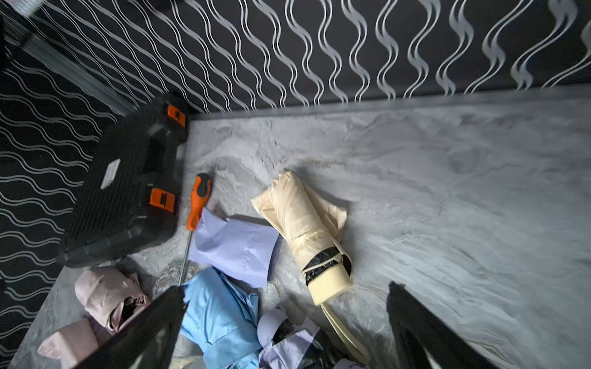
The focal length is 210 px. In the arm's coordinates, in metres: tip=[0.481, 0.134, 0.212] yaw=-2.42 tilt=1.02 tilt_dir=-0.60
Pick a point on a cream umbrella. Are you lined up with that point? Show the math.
Cream umbrella: pixel (307, 230)
Going straight down, the gripper lands at: (348, 301)
Offset right in the picture ≈ -0.034 m
Offset up in the picture ≈ 0.075 m
Picture right, in the arm's axes = (cos(yaw), sin(yaw)) = (cos(-2.42), sin(-2.42)) = (-0.751, -0.661)
Picture up, in the arm's axes = (-sin(yaw), cos(yaw)) = (0.661, -0.751)
Move = offset right × picture right + offset up × picture up = -0.034 × (-0.751, -0.661) + 0.075 × (0.661, -0.751) = (0.075, -0.034) m
New position = tip + move = (0.481, 0.134) + (0.075, -0.034) = (0.556, 0.100) m
Length of the move = √(0.075² + (-0.034)²) = 0.082 m
Lined up (within 0.02 m)? 0.082 ≥ 0.02, so no
